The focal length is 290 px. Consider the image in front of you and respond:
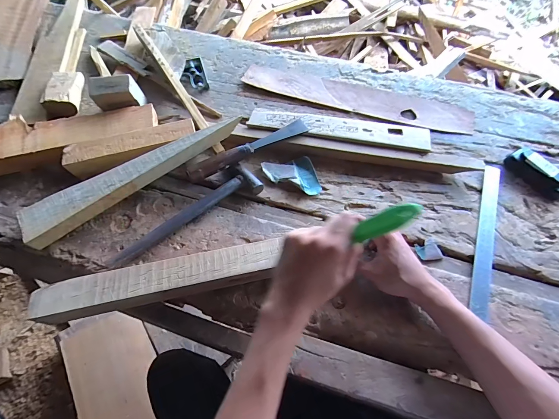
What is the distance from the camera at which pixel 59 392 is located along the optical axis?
955 millimetres

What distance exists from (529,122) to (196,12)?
1470mm

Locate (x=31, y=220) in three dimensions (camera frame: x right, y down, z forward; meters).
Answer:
(-0.390, 0.017, 0.459)

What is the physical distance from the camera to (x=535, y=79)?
1678 mm

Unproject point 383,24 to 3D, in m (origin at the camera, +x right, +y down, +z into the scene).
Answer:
(0.484, -0.859, 1.353)

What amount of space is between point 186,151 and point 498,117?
2.101 ft

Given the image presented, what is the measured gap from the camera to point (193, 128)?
0.533 metres

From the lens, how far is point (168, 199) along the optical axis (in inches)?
20.41

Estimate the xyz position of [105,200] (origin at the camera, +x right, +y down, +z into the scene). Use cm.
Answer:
(-28.3, -1.5, 47.4)

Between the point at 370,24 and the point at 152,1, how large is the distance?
102.5 centimetres

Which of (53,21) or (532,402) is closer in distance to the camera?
(532,402)

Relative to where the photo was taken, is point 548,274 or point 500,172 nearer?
point 548,274

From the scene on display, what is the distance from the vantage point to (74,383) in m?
0.827

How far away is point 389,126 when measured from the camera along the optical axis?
1.836 ft

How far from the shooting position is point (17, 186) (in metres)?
0.529

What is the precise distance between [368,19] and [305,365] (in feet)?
5.046

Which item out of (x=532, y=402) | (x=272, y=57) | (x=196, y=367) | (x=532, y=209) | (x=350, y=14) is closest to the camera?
(x=532, y=402)

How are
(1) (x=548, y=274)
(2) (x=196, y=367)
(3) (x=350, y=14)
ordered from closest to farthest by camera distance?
(1) (x=548, y=274) < (2) (x=196, y=367) < (3) (x=350, y=14)

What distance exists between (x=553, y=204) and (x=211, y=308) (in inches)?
23.39

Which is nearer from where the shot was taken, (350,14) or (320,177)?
(320,177)

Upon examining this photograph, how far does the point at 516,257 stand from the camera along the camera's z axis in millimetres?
455

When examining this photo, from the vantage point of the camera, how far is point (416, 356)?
1.308 feet

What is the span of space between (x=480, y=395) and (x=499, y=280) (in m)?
0.172
